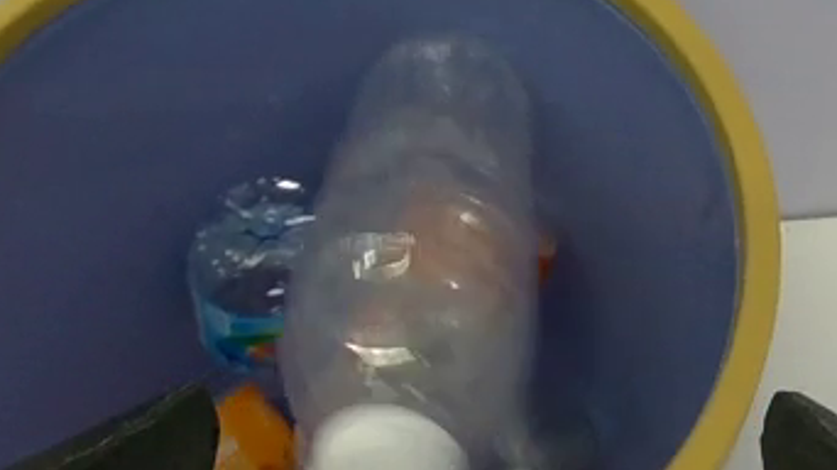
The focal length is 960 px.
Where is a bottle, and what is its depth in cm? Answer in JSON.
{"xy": [245, 248], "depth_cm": 38.4}
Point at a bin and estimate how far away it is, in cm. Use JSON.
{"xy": [187, 59], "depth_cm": 32.5}
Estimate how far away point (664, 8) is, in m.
0.28
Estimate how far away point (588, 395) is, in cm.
39.9
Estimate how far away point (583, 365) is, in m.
0.40
